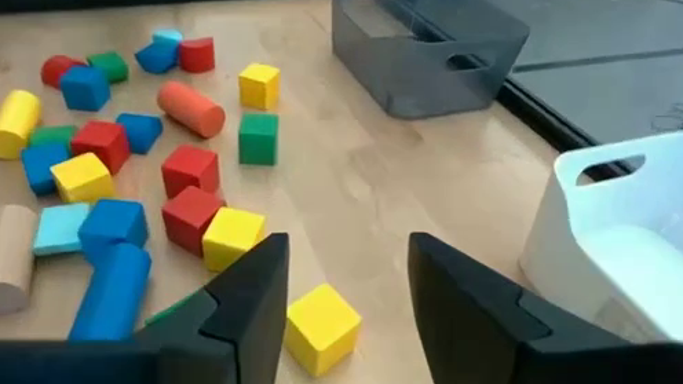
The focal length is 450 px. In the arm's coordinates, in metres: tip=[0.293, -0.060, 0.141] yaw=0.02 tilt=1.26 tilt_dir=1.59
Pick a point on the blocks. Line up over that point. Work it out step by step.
Blocks: pixel (83, 179)
Going straight down, the gripper lands: below the image
Error right in the image: about -0.160 m
Error up in the image: about 0.155 m
Image right, in the arm's axes = (cos(yaw), sin(yaw)) = (cos(0.02), sin(0.02)) = (1.000, 0.020)
Image up, in the arm's axes = (-sin(yaw), cos(yaw)) = (-0.020, 1.000)
Move = error right * image right + error up * image up = -0.160 * (1.000, 0.020) + 0.155 * (-0.020, 1.000) = (-0.163, 0.152) m
Target = tip + move = (0.293, -0.060) + (-0.163, 0.152) = (0.130, 0.092) m
Distance to move = sqrt((-0.163)^2 + 0.152^2) = 0.223 m
Lined up before the move (within 0.02 m)? 0.223 >= 0.02, so no
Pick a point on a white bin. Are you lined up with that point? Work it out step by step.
White bin: pixel (647, 238)
Going straight down, the gripper lands: below the image
Error right in the image: about 0.239 m
Error up in the image: about 0.149 m
Image right, in the arm's axes = (cos(yaw), sin(yaw)) = (cos(0.02), sin(0.02)) = (1.000, 0.020)
Image up, in the arm's axes = (-sin(yaw), cos(yaw)) = (-0.020, 1.000)
Move = error right * image right + error up * image up = 0.239 * (1.000, 0.020) + 0.149 * (-0.020, 1.000) = (0.236, 0.154) m
Target = tip + move = (0.293, -0.060) + (0.236, 0.154) = (0.529, 0.094) m
Distance to move = sqrt(0.236^2 + 0.154^2) = 0.282 m
Lined up (within 0.02 m)? 0.282 >= 0.02, so no
